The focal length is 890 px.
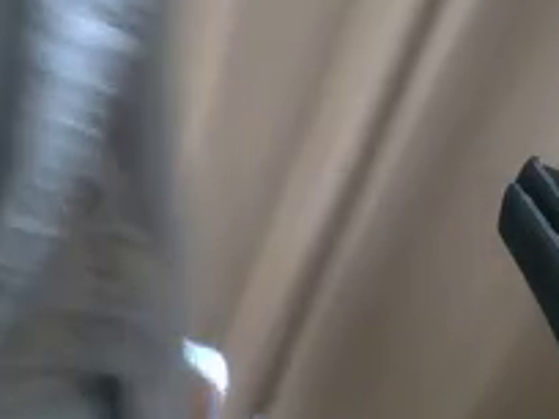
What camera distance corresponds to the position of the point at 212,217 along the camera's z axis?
3.462ft

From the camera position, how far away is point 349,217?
0.932m

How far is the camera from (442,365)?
935mm

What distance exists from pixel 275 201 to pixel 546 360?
1.022 feet

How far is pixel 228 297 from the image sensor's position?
1111 millimetres

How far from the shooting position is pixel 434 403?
0.963m

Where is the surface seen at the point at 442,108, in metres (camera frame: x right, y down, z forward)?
(0.133, -0.085, 0.789)

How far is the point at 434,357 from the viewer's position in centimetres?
93.5

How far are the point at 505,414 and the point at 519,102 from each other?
0.330 m

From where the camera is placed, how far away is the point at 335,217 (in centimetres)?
95.5

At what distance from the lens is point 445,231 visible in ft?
2.778

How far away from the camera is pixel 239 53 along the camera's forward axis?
2.982 feet

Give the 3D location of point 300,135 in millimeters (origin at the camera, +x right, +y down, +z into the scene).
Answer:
(17, -74, 913)

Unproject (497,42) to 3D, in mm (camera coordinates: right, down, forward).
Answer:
(161, -127, 719)
